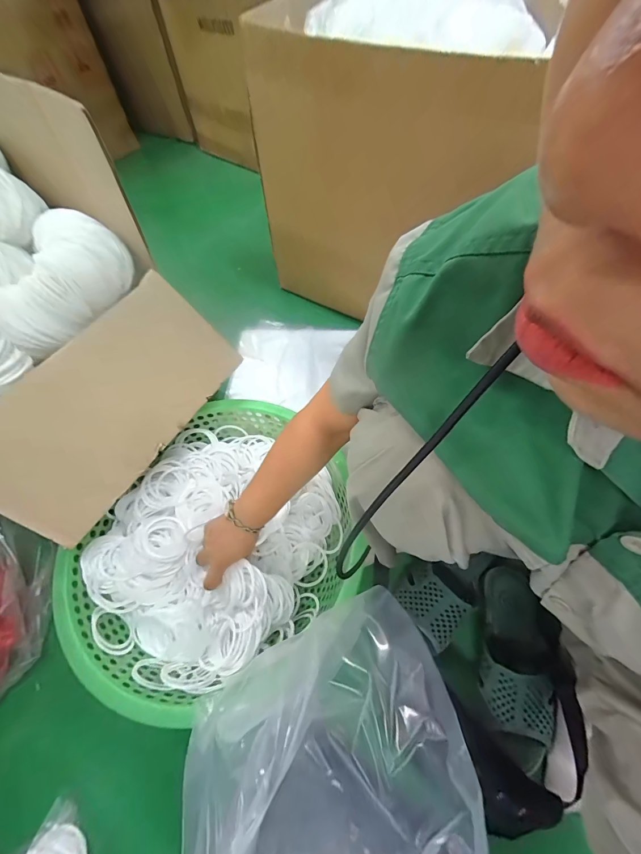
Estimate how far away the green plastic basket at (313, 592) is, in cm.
52.7
